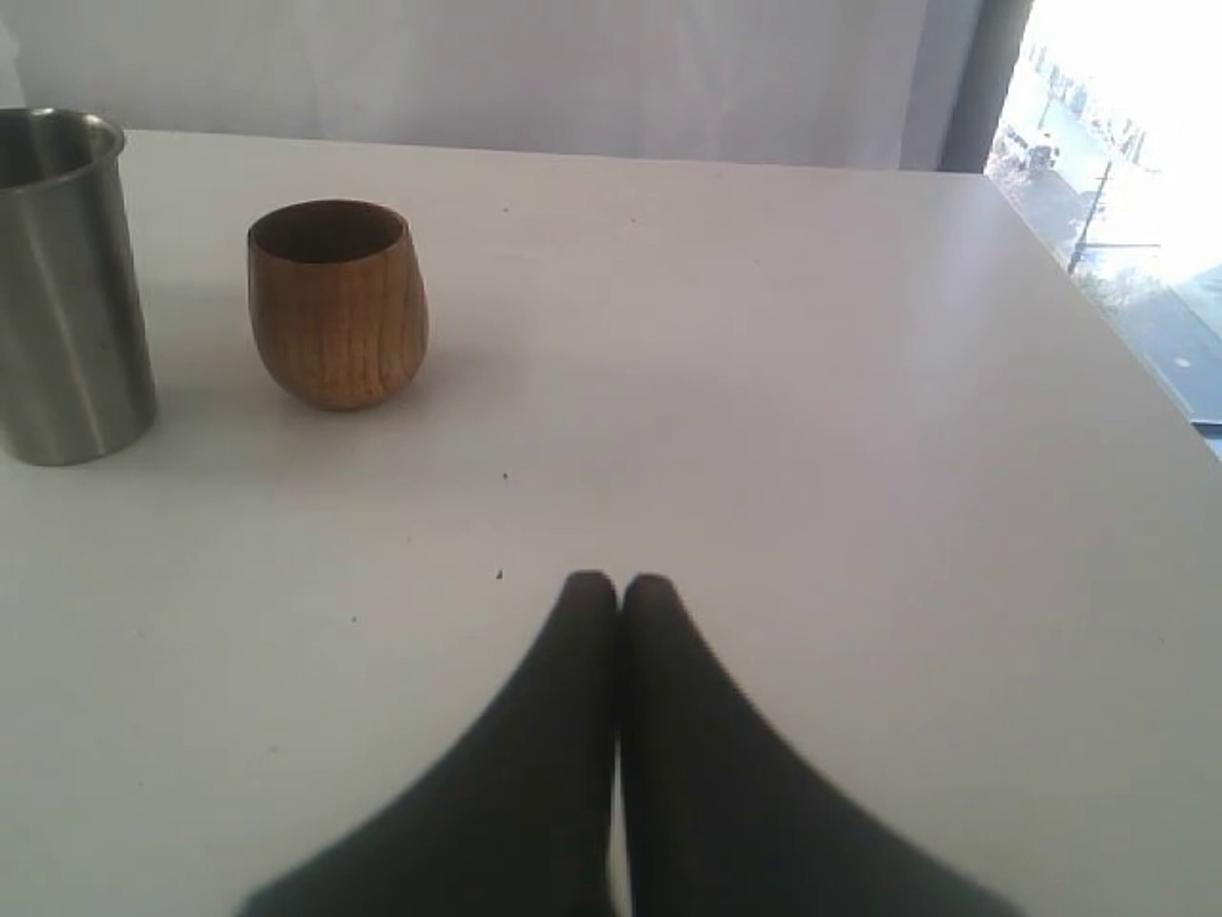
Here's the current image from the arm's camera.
Q1. Can I get the width of the wooden cup?
1: 255 mm 2: 44 mm 3: 142 mm 4: 79 mm
A1. 4

Q2. What's the z-distance of the steel tumbler from the camera?
1: 197 mm 2: 788 mm 3: 394 mm 4: 98 mm
A2. 3

Q3. If you measured straight from the steel tumbler at (79, 400) to the wooden cup at (337, 285) with a ruler, what would you get?
1: 59 mm 2: 30 mm 3: 114 mm
A3. 3

